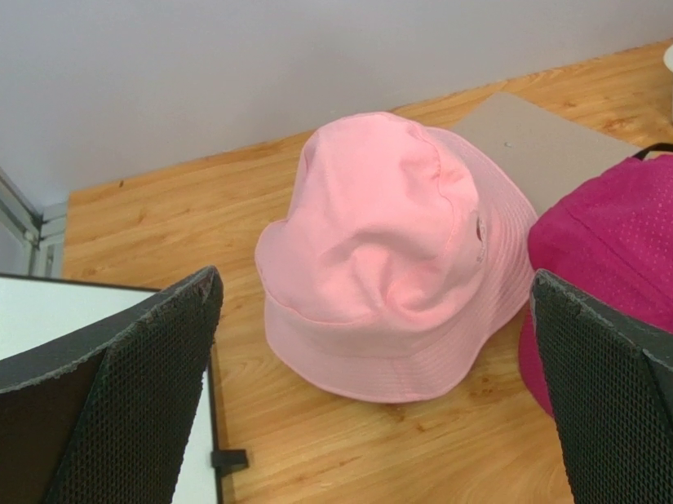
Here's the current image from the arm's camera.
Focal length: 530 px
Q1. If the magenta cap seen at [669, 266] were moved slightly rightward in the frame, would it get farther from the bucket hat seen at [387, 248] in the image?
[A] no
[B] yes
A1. [B]

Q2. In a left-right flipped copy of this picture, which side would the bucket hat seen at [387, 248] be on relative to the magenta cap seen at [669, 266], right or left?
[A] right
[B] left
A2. [A]

